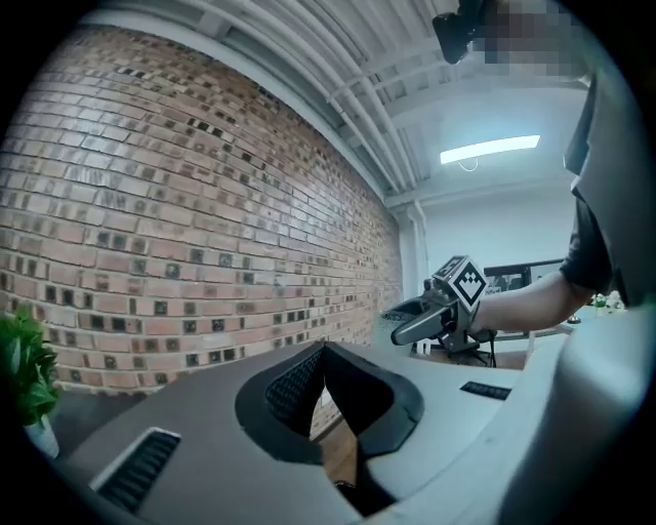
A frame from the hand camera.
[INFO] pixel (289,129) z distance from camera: 32.0 inches
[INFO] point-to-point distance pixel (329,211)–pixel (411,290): 89.9 inches
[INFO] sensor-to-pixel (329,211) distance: 41.8 inches
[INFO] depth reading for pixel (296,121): 34.3 inches
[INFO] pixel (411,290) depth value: 100.6 inches
